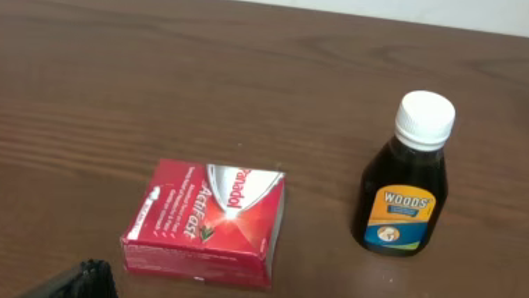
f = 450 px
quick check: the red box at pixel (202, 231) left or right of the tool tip Left
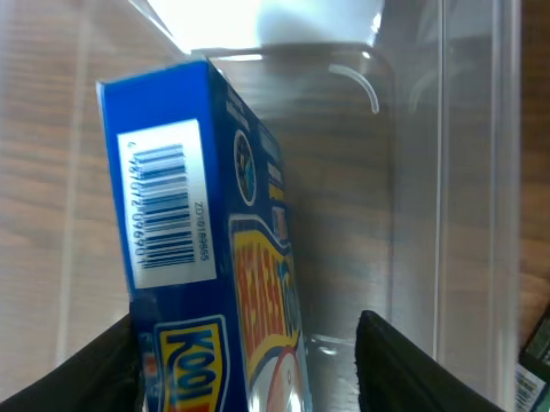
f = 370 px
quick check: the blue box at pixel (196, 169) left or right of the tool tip Left
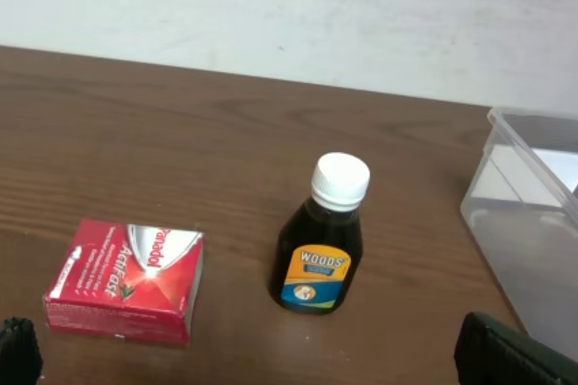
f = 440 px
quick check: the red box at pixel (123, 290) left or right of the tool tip Left
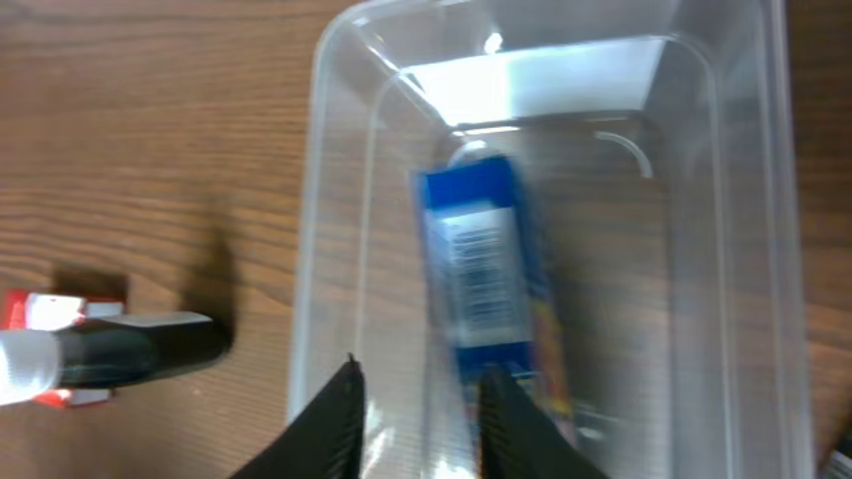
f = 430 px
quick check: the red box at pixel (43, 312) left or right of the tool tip Left
